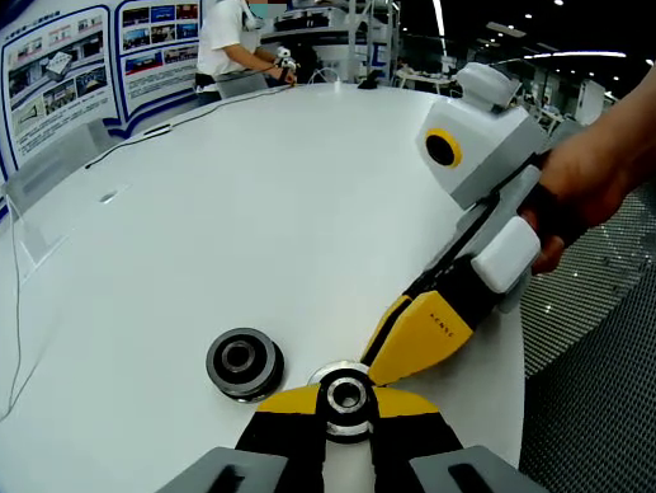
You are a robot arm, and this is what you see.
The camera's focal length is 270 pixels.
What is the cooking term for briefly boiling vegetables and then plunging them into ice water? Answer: Blanching
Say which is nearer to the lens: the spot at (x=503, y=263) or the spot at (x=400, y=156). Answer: the spot at (x=503, y=263)
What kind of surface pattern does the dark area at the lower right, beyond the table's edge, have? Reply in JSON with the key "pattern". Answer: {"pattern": "mesh-like"}
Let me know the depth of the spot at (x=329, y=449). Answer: ~10.9 cm
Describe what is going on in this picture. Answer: A hand holds a white and black gripper device with yellow tips next to another gripper closed around a round metal part, while a person in a white top stands across the white table.
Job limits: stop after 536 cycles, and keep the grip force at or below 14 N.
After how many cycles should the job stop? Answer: The job should stop after 536 cycles.
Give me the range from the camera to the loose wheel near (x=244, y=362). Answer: ~13.1 cm
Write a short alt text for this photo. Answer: Yellow-tipped grippers work around a round metal part on a white table.
